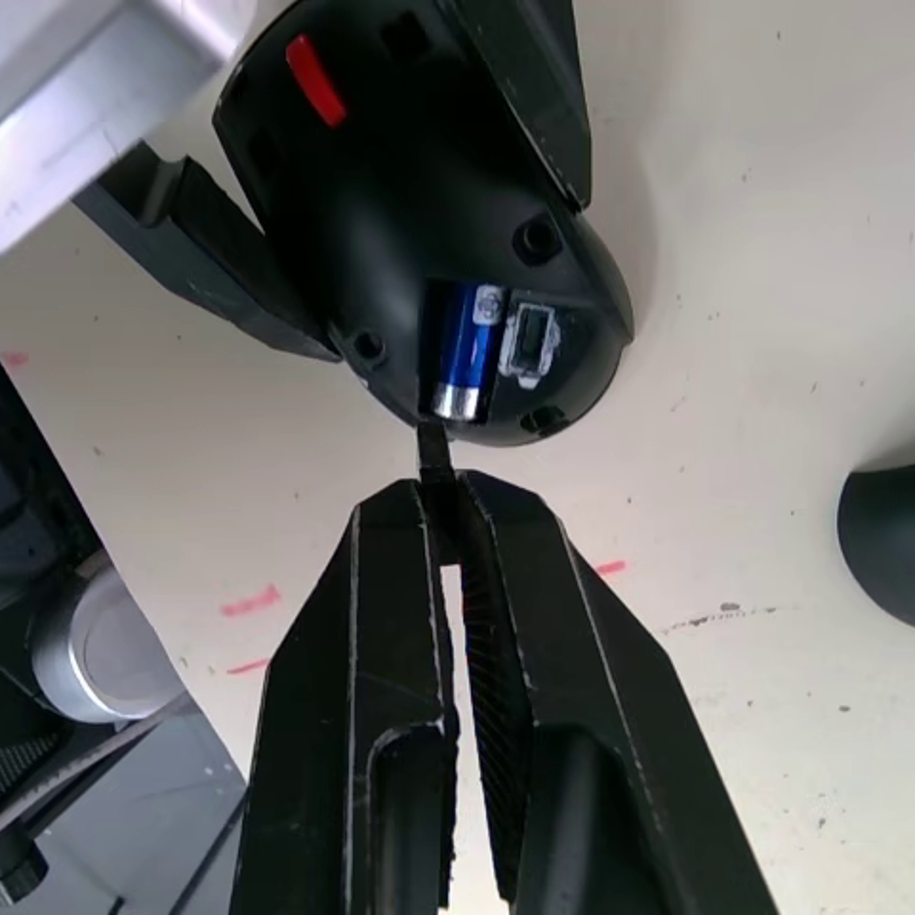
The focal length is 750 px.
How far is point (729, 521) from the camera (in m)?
0.177
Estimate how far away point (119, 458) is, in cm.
20.8
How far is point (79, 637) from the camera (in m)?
0.380
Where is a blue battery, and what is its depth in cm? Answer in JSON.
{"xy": [475, 309], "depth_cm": 14.2}
